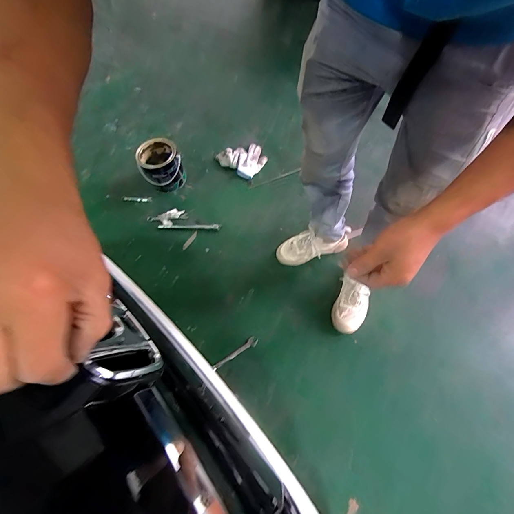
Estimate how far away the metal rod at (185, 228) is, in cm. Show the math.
Endpoints: (157, 227), (220, 227)
True size ≈ 26.0 cm
Size in the image = 220 − 157 = 63 px
Focal length ≈ 300 px
Depth = focal length × true size ÷ size in the image = 300 × 26.0 ÷ 63 = 123.8 cm
